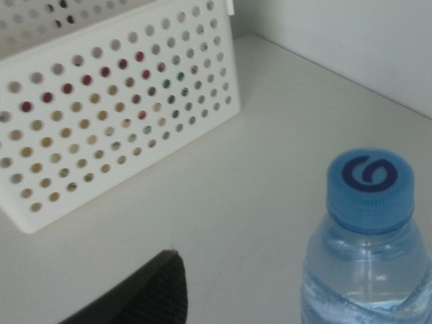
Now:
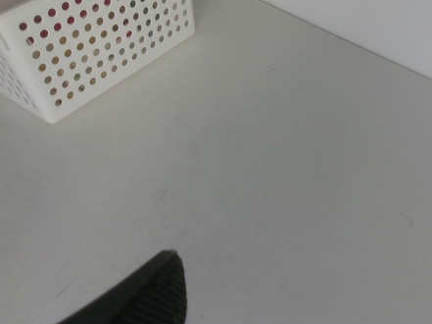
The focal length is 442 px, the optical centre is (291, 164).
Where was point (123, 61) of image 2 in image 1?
[136, 149]
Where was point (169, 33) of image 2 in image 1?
[204, 113]
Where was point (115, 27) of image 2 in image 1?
[123, 107]
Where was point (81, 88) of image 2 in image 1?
[72, 187]
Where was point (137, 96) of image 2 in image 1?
[149, 197]
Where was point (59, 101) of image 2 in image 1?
[37, 205]
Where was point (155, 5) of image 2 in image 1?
[181, 77]
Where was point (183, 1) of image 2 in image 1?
[223, 72]
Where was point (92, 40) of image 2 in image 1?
[88, 124]
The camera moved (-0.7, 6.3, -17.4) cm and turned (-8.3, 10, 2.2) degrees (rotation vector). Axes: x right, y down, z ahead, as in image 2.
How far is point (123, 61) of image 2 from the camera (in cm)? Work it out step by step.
Same point in image 1: (136, 149)
Lens distortion: small
With the camera's turn undone = (136, 149) rotated by (8.3, -10, -2.2) degrees = (38, 88)
Parallax in x = 38 - 123 = -85 px
Pixels from centre = 38 - 291 = -253 px
Depth = (focal length × move right - pixels from centre × move ahead) / parallax = (442 × (-0.7) - (-253) × (-17.4)) / (-85) = (-309.4 - 4402.2) / (-85) = -4711.6 / (-85) = 55.4 cm
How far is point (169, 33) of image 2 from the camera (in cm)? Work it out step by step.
Same point in image 1: (204, 113)
Lens distortion: small
With the camera's turn undone = (204, 113) rotated by (8.3, -10, -2.2) degrees = (113, 47)
Parallax in x = 113 - 169 = -56 px
Pixels from centre = 113 - 291 = -178 px
Depth = (focal length × move right - pixels from centre × move ahead) / parallax = (442 × (-0.7) - (-178) × (-17.4)) / (-56) = (-309.4 - 3097.2) / (-56) = -3406.6 / (-56) = 60.8 cm
